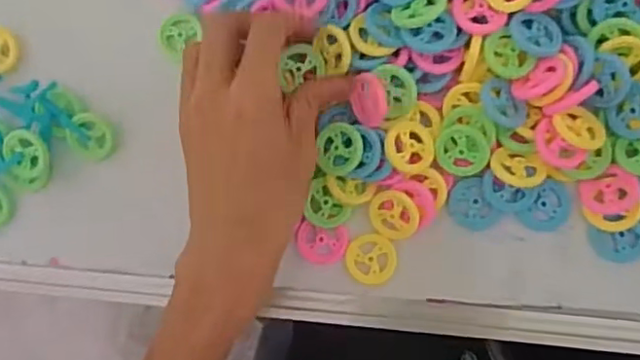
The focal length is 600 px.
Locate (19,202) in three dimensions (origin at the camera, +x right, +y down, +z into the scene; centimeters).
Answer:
(-19.3, 1.5, 39.0)

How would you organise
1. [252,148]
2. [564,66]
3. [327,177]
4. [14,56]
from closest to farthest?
[252,148], [564,66], [327,177], [14,56]

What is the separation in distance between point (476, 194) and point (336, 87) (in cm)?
10.0

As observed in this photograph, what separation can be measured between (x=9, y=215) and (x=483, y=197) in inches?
11.69

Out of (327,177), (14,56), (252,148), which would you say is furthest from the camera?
(14,56)

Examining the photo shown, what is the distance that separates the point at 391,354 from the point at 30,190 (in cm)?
30.8

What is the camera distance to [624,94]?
0.32 metres

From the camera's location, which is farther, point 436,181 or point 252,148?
point 436,181

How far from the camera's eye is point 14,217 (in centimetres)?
38.9

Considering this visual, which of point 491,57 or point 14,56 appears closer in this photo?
point 491,57

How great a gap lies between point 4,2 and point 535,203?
1.257ft

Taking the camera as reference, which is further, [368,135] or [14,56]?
[14,56]

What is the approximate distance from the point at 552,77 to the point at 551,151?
39 millimetres

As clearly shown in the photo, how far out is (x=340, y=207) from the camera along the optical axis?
35.3 cm

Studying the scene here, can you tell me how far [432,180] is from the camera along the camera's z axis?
1.119ft

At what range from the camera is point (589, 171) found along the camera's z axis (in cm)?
33.3

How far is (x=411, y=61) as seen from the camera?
0.34 metres

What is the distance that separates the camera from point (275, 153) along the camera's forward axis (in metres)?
0.29

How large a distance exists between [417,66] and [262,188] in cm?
11.7

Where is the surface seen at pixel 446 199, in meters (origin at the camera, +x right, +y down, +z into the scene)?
(0.073, 0.011, 0.347)

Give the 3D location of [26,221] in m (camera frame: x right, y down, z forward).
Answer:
(-0.191, 0.027, 0.393)

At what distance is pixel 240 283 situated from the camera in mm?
291

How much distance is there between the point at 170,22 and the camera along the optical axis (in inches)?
14.68
